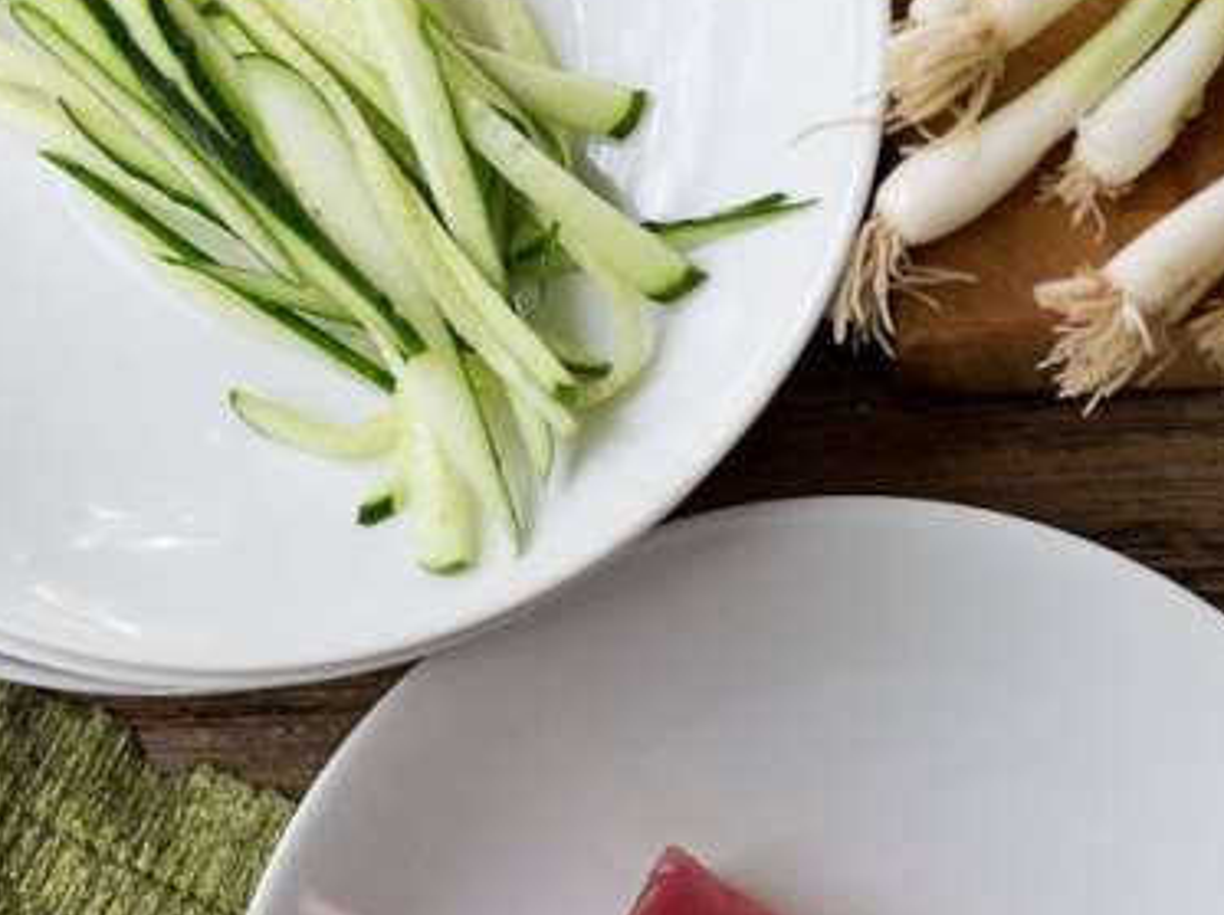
1. What's the actual width across the scallion root located at 881,286?
0.6 in
2. How far away does the cucumber strip located at 392,198 sit from the point where this was shot?
22.2 in
3. How far off is the scallion root located at 881,286 from whoever took this picture?
22.4 in
4. How far is the scallion root located at 881,286 from the cucumber strip located at 392,198?
3.3 in
